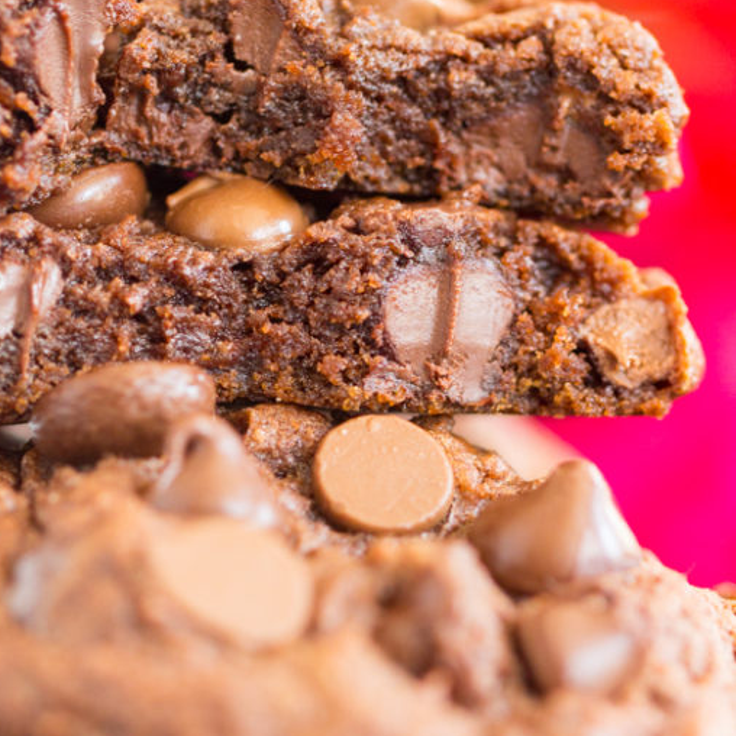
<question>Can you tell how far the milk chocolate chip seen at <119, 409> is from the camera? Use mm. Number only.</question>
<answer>117</answer>
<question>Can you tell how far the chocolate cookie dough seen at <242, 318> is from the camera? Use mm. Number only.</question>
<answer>131</answer>
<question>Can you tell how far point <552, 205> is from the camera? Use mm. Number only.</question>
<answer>135</answer>
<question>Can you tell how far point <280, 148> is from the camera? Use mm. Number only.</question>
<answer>132</answer>
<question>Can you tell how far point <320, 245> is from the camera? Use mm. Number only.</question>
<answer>130</answer>
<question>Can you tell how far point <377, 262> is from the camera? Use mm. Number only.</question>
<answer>130</answer>
